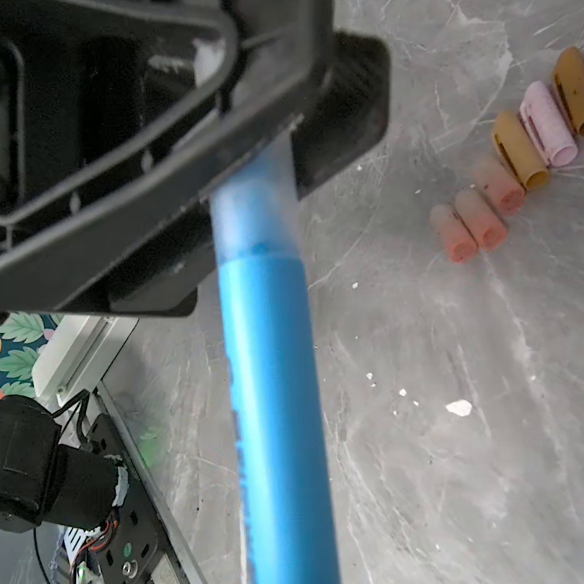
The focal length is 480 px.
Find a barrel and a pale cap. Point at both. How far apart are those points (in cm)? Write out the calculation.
Barrel: at (280, 420), depth ≈ 7.4 cm
Pale cap: at (253, 196), depth ≈ 7.8 cm
Offset across the image ≈ 3.4 cm
Depth offset = 7.8 - 7.4 = 0.4 cm
Total distance = sqrt(offset across the image^2 + depth offset^2) = sqrt(3.4^2 + 0.4^2) = 3.4 cm
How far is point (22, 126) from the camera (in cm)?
9.3
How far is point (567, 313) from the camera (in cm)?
24.0
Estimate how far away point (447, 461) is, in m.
0.256
